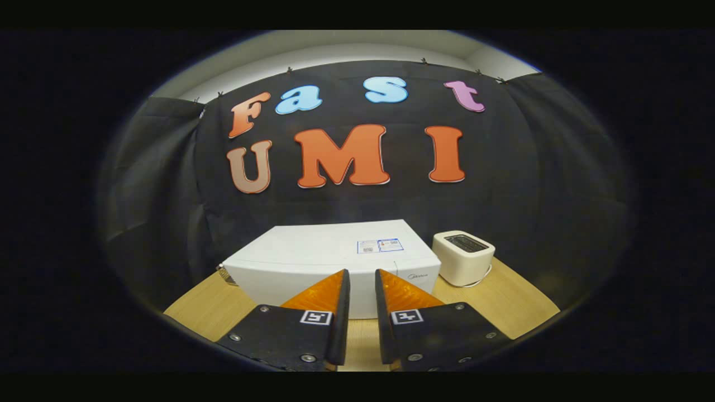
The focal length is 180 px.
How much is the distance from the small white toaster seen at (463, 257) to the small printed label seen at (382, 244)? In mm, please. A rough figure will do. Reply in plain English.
The distance from the small white toaster seen at (463, 257) to the small printed label seen at (382, 244) is 242 millimeters.
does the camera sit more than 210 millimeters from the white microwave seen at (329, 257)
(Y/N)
Y
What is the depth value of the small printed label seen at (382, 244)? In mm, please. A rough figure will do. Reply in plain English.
From the lens, the small printed label seen at (382, 244) is about 382 millimeters away.
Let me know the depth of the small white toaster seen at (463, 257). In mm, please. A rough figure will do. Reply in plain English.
The z-distance from the camera to the small white toaster seen at (463, 257) is 423 millimeters.
